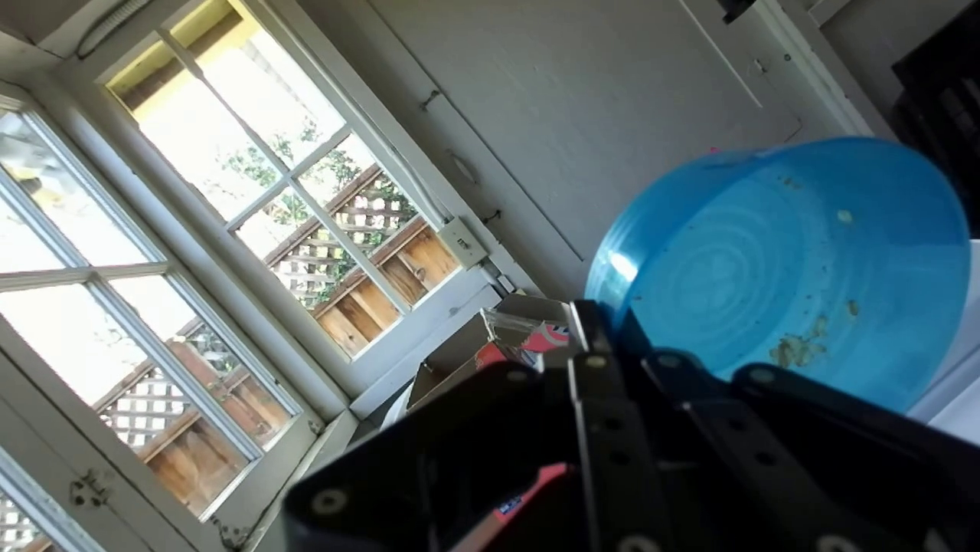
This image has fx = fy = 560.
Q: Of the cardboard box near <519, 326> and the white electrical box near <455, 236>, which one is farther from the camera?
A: The white electrical box.
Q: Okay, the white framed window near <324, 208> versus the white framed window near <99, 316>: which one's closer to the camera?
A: The white framed window near <99, 316>.
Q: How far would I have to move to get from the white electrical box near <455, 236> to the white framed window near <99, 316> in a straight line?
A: Approx. 0.663 m.
